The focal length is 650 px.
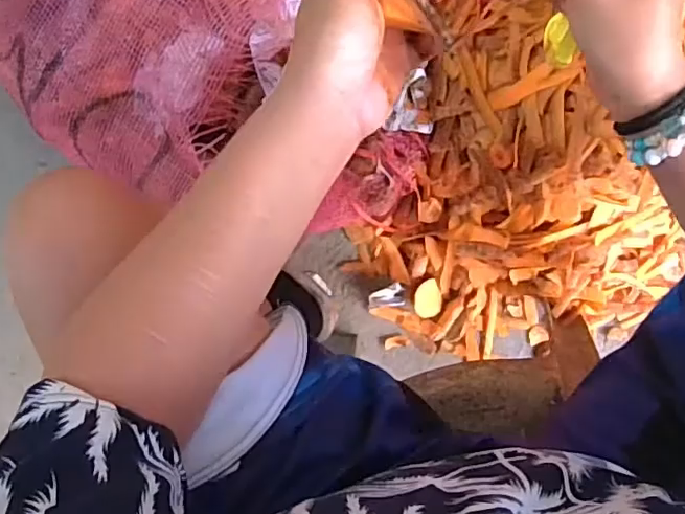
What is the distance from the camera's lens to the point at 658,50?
0.246 metres

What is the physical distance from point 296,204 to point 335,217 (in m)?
0.436

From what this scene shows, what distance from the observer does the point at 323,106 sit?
0.974 ft

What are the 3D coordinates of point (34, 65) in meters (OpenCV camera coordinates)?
(-0.358, -0.207, 0.654)

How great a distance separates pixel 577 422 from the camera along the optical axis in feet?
1.315

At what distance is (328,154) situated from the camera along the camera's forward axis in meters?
0.307

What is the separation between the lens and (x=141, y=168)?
2.329 feet

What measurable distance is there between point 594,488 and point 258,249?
209 millimetres

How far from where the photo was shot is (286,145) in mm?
297

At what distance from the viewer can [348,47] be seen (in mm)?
292

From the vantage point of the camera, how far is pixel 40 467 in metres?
0.221

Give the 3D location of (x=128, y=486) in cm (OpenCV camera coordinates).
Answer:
(-8.5, 9.3, 23.5)

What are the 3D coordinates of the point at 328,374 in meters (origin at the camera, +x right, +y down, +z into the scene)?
(-0.010, 0.078, 0.420)

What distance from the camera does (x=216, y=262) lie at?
297mm
